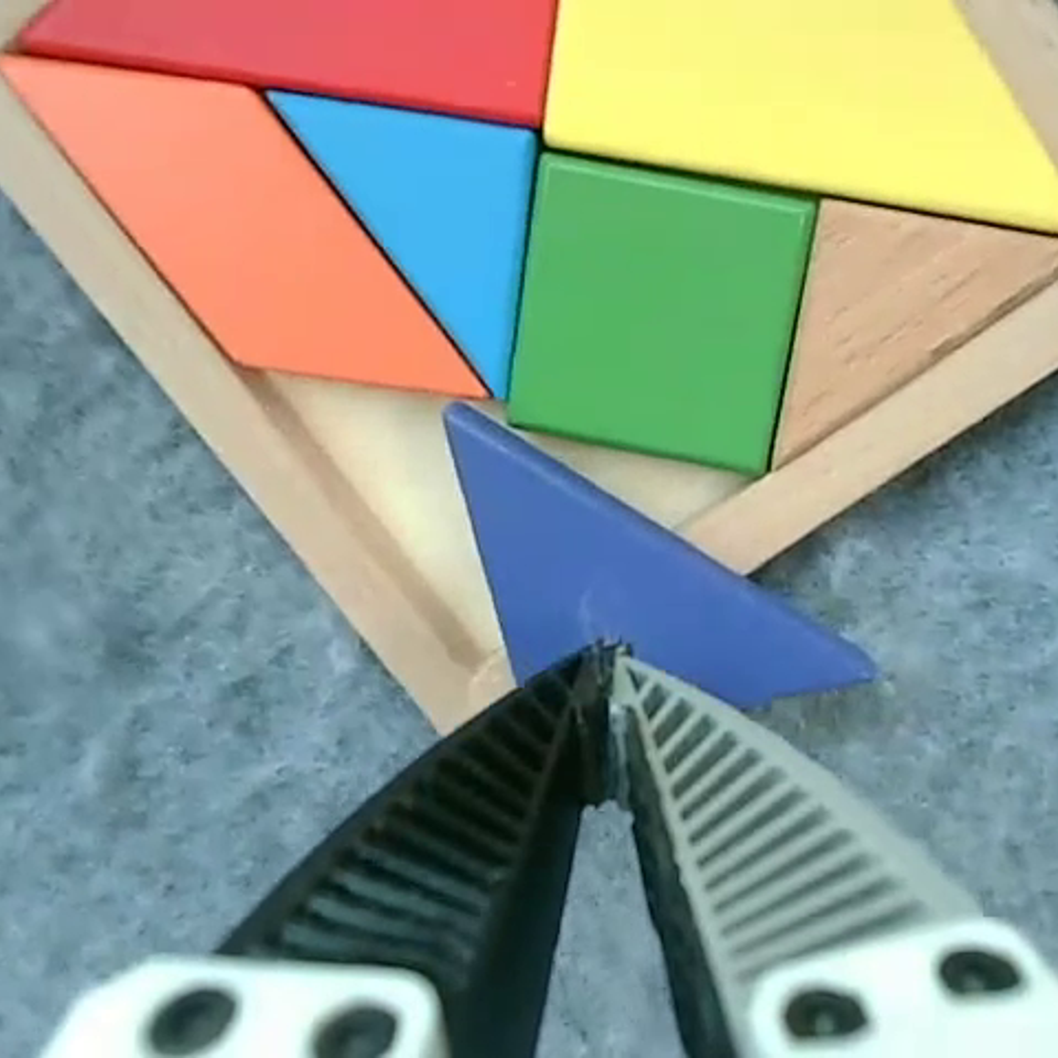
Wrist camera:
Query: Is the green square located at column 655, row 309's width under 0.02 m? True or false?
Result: False.
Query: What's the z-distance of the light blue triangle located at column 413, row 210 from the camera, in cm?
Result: 12.8 cm.
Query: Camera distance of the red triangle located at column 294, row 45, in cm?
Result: 12.4 cm.
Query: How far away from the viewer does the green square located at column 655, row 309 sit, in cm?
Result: 12.8 cm.
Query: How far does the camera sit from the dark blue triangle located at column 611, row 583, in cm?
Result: 13.2 cm.
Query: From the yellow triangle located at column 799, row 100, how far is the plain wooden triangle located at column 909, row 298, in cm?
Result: 2.7 cm.
